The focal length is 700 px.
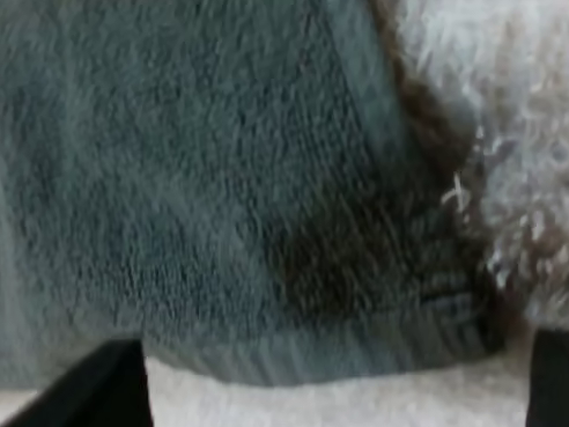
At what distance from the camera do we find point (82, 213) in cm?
20.1

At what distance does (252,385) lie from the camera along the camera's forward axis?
18.6cm

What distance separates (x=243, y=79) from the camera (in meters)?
0.149

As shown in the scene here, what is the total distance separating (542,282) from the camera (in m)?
0.123

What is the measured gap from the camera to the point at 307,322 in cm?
16.1

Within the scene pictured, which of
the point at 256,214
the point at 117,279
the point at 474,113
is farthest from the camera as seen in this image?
the point at 117,279

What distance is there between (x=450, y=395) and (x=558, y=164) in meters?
0.056

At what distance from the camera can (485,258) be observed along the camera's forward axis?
0.128 metres

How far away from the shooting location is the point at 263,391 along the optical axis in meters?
0.185

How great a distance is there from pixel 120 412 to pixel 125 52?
9.6 centimetres

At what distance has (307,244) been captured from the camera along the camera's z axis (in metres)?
0.153

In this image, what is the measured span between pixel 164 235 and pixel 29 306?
0.082m

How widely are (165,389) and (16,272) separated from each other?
6.7 centimetres

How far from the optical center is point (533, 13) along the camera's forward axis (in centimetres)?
10.9

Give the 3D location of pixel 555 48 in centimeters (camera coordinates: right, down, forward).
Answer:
(4.2, -2.6, 10.9)

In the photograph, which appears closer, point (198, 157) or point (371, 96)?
point (371, 96)

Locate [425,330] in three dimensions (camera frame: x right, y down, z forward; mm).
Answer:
(29, 24, 142)

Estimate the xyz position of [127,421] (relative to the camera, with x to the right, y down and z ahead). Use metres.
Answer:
(-0.023, 0.030, 0.104)

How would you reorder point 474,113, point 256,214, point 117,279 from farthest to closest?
point 117,279, point 256,214, point 474,113

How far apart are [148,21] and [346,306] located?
0.255 ft

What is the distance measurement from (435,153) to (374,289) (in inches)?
1.34

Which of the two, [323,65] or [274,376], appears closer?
[323,65]

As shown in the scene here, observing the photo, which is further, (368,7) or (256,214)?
(256,214)
